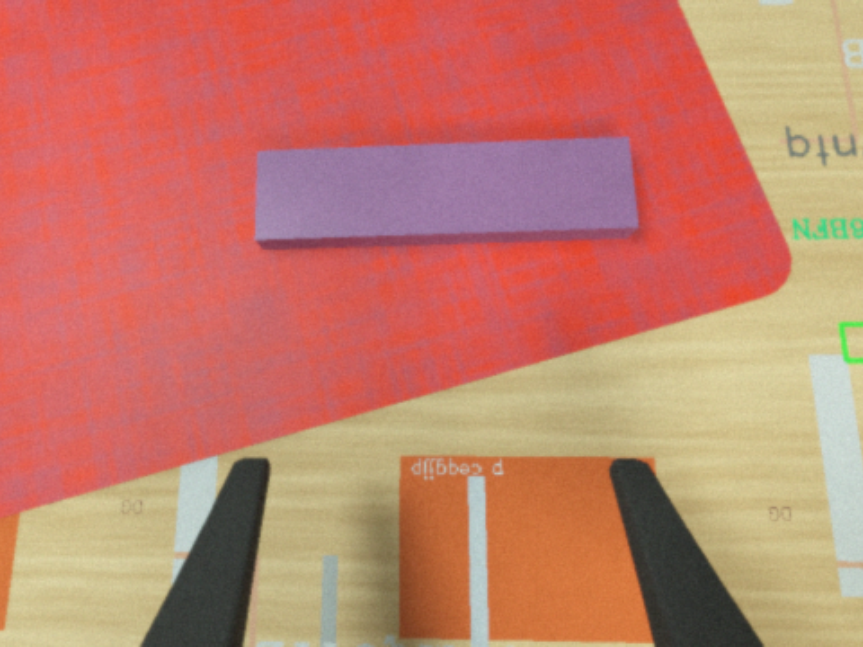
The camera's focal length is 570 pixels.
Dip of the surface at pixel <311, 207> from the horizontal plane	0 deg
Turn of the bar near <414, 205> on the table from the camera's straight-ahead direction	84 deg
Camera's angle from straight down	12 deg
